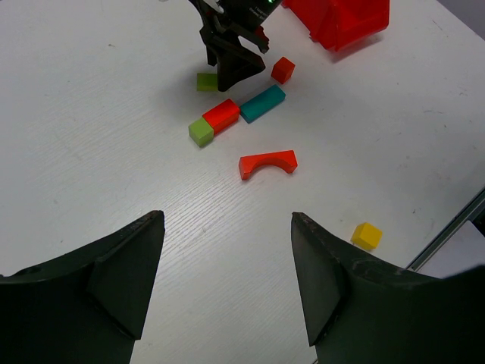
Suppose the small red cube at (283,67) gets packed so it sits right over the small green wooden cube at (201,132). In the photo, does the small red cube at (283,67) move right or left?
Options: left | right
left
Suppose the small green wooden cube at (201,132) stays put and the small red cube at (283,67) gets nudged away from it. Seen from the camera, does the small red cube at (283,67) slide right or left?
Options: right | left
right
